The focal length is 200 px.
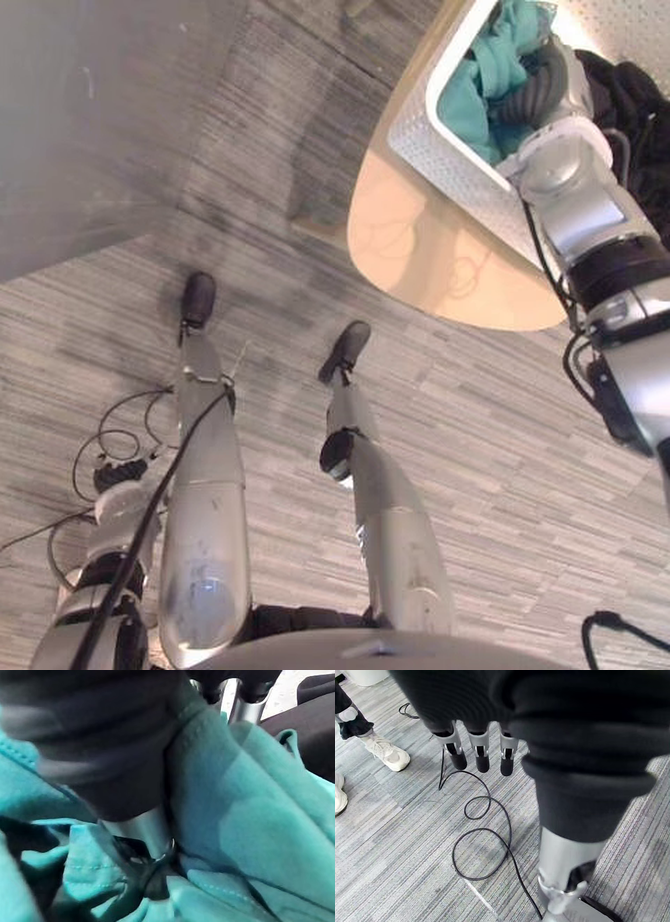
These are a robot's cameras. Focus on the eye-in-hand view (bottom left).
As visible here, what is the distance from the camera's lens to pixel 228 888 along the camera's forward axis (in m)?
0.070

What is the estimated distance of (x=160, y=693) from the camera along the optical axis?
2.01 inches

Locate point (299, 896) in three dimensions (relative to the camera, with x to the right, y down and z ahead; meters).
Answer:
(0.042, 0.032, 0.063)

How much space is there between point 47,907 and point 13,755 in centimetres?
5.4

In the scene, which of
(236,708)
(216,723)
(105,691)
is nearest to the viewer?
(105,691)

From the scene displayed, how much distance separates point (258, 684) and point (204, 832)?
0.063 m

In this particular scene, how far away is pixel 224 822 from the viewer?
0.218 feet

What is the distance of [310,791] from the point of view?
6.8 centimetres

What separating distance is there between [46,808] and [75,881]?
0.095 ft

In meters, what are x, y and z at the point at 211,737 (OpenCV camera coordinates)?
(0.014, -0.019, 0.064)

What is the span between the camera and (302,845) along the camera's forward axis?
6.1 cm

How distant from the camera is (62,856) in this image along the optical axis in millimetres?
79

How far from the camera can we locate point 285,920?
0.065m

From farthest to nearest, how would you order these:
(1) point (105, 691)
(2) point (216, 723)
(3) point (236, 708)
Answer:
(3) point (236, 708)
(2) point (216, 723)
(1) point (105, 691)

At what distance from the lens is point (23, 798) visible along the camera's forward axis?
75 mm

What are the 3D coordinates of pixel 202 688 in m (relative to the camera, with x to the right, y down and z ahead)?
(0.014, -0.043, 0.079)

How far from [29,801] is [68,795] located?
0.53 inches

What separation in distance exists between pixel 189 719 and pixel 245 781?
2.7cm

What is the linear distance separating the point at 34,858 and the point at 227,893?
0.227 feet

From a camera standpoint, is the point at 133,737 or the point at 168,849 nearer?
the point at 133,737

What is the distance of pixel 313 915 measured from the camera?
0.206 ft

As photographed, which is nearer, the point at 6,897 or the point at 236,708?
the point at 6,897

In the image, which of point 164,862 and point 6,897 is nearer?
point 6,897
